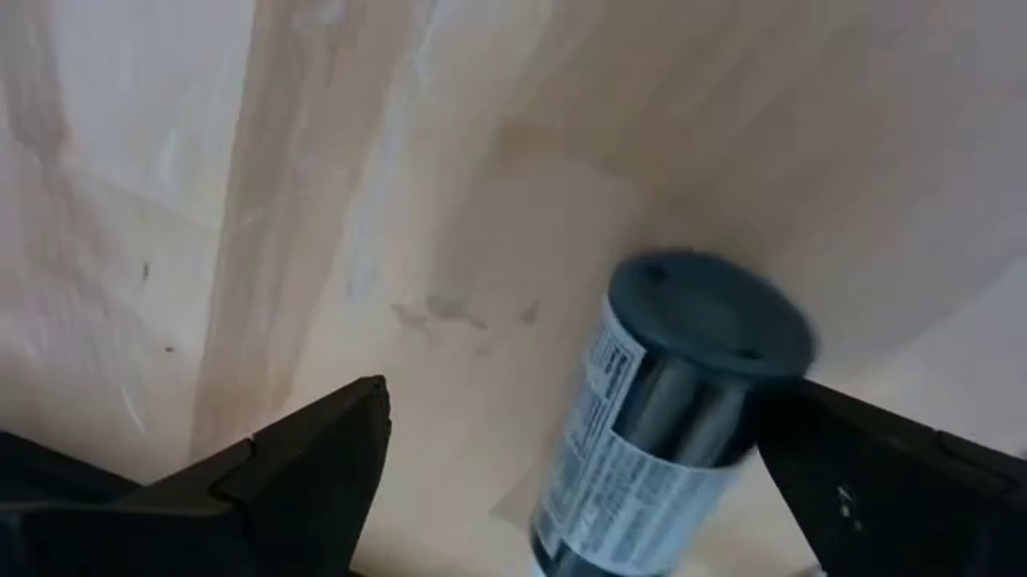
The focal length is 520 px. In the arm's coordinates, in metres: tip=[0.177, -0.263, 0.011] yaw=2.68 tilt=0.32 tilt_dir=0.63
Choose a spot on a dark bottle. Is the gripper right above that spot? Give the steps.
Dark bottle: pixel (666, 407)
Where the gripper would land: (574, 306)
Offset right in the image ≈ 0.018 m
Offset up in the image ≈ 0.011 m (as if seen from straight overhead; perspective puts the point's pixel below the landing spot)
Image right, in the arm's axes = (cos(yaw), sin(yaw)) = (cos(2.68), sin(2.68)) = (-0.895, 0.445)
Image up, in the arm's axes = (-sin(yaw), cos(yaw)) = (-0.445, -0.895)
Move = offset right · image right + offset up · image up = 0.018 · (-0.895, 0.445) + 0.011 · (-0.445, -0.895) = (-0.021, -0.002) m
New position = tip + move = (0.177, -0.263) + (-0.021, -0.002) = (0.156, -0.265) m
Length of the move = √((-0.021)² + (-0.002)²) = 0.021 m
Lined up (within 0.02 m)? 0.021 ≥ 0.02, so no
